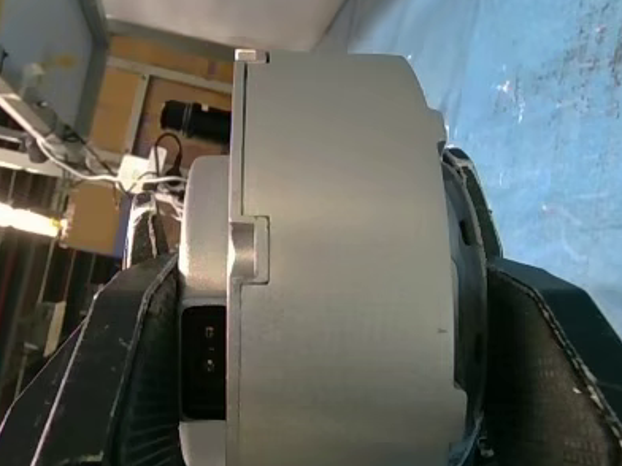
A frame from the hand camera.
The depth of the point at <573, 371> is 2.8 in.
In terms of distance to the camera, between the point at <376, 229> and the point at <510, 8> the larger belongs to the point at <510, 8>.
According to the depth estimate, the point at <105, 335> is 2.8 in from the camera.
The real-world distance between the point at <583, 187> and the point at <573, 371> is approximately 9.6 in.
